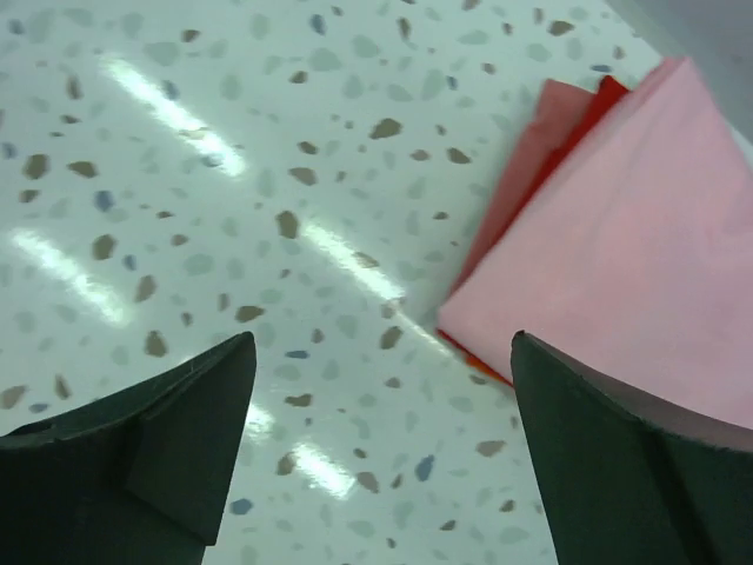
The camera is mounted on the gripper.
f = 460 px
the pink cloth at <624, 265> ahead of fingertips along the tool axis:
0.115 metres
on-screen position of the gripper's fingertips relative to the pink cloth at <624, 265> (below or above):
Below
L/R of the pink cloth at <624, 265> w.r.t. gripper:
Right
